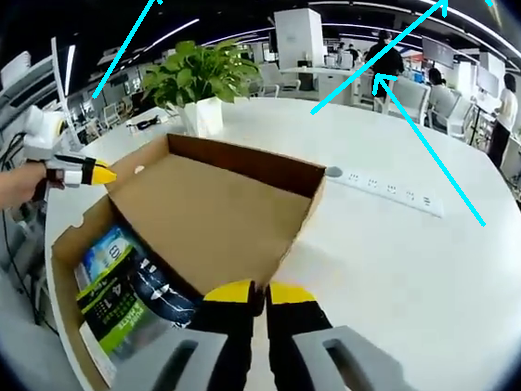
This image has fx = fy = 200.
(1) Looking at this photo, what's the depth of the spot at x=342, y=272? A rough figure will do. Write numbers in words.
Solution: twenty-two centimetres
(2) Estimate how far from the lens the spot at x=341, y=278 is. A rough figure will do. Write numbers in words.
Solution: twenty-one centimetres
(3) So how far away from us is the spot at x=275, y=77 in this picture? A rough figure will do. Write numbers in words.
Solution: two hundred fifty-seven centimetres
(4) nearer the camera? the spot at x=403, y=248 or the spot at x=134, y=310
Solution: the spot at x=134, y=310
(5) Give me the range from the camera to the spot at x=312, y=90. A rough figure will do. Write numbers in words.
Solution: three hundred seventy-eight centimetres
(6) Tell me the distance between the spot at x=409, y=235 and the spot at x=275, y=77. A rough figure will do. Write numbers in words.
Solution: two hundred ninety-eight centimetres
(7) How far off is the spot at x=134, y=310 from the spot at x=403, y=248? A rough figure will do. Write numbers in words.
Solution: thirty-five centimetres
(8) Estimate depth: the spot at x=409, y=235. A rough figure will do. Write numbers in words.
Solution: twenty-four centimetres
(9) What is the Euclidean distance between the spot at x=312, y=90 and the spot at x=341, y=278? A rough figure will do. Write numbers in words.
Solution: four hundred forty-four centimetres
